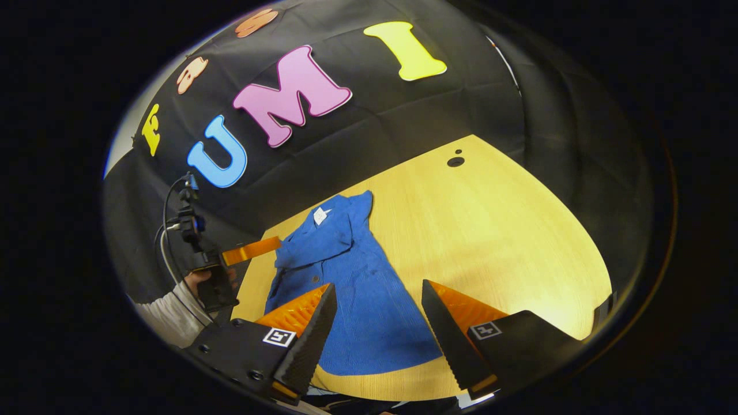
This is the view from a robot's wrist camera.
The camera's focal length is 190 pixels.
[request] does the camera sit more than 1.6m from the surface at 326,165
[reply] No
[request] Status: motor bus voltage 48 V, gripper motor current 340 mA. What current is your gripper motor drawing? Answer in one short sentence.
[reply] My gripper motor is drawing 340 mA.
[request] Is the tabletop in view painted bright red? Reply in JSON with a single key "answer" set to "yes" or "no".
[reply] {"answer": "no"}
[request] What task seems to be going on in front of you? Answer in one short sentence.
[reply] A blue shirt seems to be getting folded on a table.
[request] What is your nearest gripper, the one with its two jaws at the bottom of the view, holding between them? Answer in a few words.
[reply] Nothing; the jaws are open.
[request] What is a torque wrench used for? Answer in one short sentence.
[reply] A torque wrench is used to tighten a nut or bolt to a specific torque.
